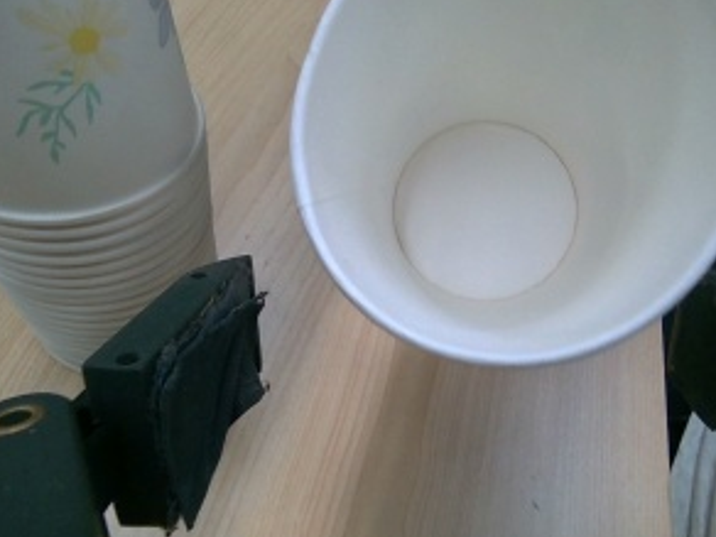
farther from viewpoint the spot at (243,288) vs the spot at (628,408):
spot at (628,408)
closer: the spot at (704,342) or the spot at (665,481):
spot at (704,342)
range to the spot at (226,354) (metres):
0.09
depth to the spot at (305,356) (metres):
0.24
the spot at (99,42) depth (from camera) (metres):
0.11
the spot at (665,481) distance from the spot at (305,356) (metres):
0.17
